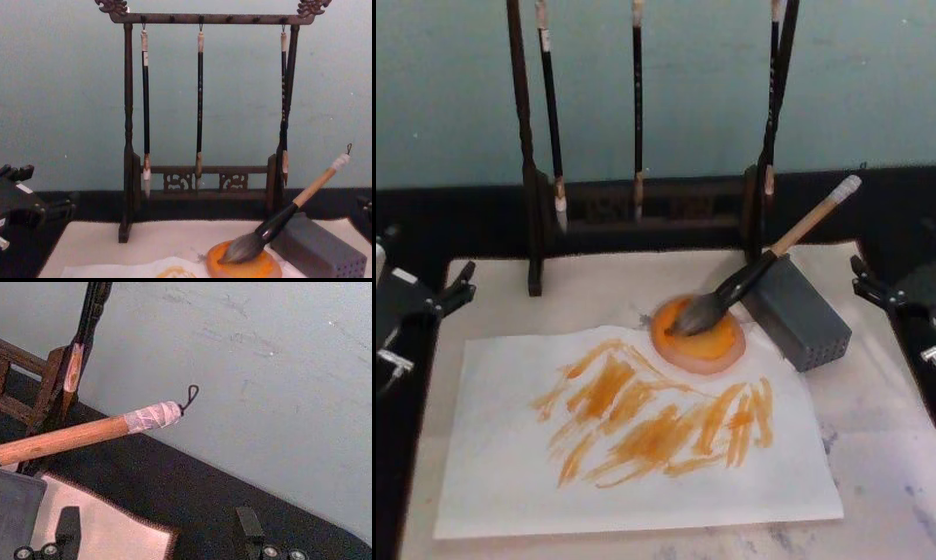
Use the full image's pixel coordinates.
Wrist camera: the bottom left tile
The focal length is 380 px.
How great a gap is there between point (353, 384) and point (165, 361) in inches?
7.97

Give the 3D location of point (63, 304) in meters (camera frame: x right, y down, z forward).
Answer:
(-0.146, -0.139, 0.437)

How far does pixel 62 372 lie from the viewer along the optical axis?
28.0cm

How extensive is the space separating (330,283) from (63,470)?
1.039ft

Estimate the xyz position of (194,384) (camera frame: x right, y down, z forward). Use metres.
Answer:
(0.009, -0.043, 0.452)

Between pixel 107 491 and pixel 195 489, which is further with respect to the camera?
pixel 195 489

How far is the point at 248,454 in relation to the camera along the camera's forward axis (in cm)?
47.6

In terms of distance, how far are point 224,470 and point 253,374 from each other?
12.9 centimetres

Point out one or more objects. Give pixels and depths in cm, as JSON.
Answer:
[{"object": "brush", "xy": [55, 440], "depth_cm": 22.8}]

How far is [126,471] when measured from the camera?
0.396 m

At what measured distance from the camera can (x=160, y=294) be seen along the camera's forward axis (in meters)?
0.415

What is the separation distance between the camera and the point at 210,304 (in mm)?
412

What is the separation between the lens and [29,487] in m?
0.251

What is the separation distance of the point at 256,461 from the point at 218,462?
45 millimetres

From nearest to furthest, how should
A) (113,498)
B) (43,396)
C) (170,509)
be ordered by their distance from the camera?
(43,396) → (113,498) → (170,509)

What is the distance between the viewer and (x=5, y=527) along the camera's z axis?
224mm

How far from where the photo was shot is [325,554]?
16.52 inches

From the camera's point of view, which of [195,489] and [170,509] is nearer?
[170,509]
